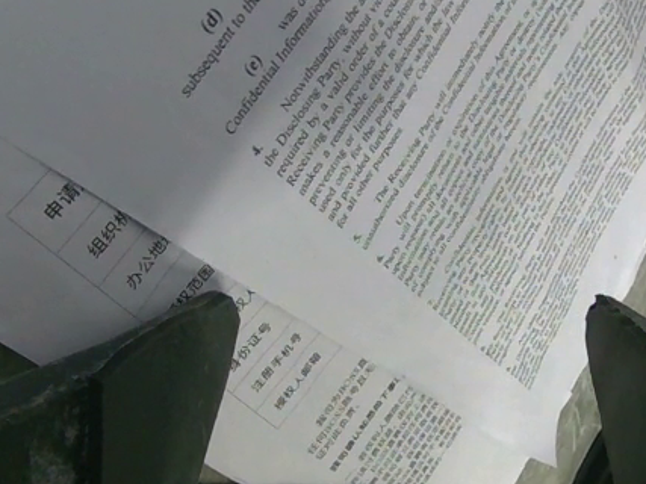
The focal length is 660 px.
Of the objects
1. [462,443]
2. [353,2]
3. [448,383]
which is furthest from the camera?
[462,443]

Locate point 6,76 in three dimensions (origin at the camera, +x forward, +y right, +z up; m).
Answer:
(0.114, -0.050, 0.027)

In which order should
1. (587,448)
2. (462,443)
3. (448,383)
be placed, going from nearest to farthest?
(448,383) < (462,443) < (587,448)

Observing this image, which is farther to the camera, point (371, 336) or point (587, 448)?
point (587, 448)

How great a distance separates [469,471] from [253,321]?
5.95 inches

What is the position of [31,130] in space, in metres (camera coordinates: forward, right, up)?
(0.119, -0.048, 0.019)

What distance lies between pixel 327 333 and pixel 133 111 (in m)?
0.08

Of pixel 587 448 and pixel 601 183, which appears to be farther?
pixel 587 448

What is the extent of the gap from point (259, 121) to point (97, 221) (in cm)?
4.0

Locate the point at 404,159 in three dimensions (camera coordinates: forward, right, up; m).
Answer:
(0.183, 0.023, 0.023)

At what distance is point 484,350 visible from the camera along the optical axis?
0.819 ft

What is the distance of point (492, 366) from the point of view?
0.842 ft

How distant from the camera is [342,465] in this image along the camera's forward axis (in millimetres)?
209

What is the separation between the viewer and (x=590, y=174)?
10.46 inches

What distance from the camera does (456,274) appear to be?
21.9 centimetres

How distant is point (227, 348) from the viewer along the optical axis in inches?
6.11

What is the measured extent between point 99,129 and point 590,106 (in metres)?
0.19

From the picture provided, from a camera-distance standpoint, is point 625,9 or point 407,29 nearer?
point 407,29

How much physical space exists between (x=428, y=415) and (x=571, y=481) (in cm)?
19.2

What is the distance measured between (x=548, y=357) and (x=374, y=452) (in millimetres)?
112

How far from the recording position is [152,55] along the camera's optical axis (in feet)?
0.42

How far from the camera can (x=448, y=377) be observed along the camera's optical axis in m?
0.24

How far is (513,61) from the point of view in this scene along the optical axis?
0.20m
